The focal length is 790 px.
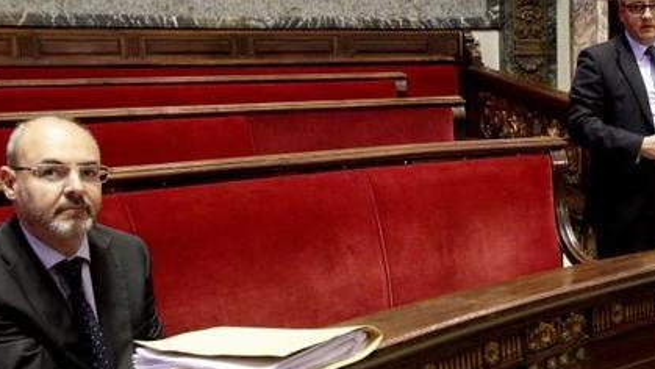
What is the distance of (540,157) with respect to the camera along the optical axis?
2.11 m

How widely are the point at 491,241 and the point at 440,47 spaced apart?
12.2ft

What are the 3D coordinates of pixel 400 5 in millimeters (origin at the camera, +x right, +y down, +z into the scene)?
(518, -1228, 5555)

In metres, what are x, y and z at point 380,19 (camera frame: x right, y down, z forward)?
(0.37, -1.12, 5.49)

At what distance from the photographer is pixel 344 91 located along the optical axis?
3989 millimetres

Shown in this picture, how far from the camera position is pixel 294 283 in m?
1.75

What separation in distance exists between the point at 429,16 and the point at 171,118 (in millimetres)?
3394

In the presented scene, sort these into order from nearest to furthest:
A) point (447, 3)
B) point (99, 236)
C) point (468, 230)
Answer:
point (99, 236), point (468, 230), point (447, 3)

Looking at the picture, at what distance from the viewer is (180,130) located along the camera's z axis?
103 inches

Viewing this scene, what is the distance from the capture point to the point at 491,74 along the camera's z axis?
14.3 ft

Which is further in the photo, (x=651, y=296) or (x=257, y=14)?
(x=257, y=14)

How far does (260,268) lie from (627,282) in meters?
0.76

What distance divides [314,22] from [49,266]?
4198 millimetres

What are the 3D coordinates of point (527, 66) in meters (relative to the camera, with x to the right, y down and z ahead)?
(1.50, -0.88, 5.90)

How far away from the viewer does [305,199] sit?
179 centimetres

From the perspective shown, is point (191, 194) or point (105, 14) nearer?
point (191, 194)

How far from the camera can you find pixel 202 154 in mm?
2641

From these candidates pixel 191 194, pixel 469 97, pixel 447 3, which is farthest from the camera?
pixel 447 3

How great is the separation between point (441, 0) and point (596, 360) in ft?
15.0

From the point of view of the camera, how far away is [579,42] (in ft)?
20.1

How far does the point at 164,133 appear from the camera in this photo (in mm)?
2587

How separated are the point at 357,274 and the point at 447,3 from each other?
13.8 ft

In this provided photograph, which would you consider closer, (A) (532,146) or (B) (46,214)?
(B) (46,214)
